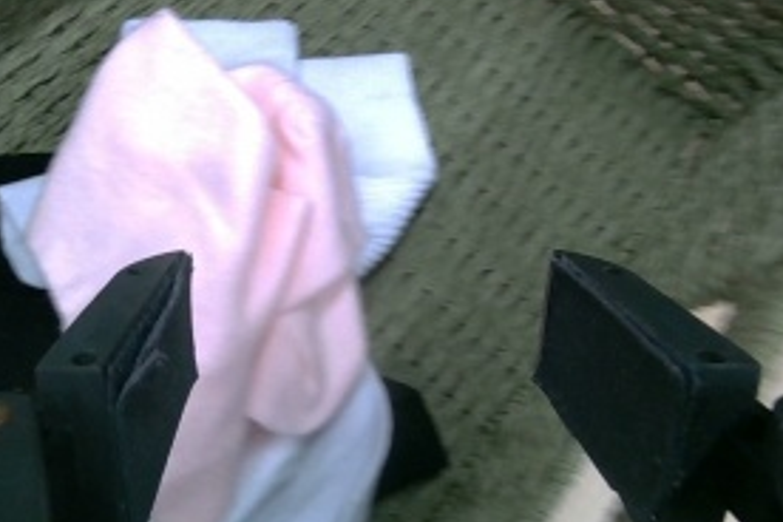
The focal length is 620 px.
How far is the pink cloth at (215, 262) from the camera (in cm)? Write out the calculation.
Physical size ≈ 12.1 cm
Opposite edges: (122, 42), (287, 431)
Apparent size = √((287 - 122)² + (431 - 42)²) = 423 px
Depth = focal length × physical size / apparent size = 620 × 12.1 / 423 = 17.7 cm
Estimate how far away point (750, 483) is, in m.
0.067
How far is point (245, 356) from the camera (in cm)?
15.9
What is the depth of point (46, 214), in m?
0.196
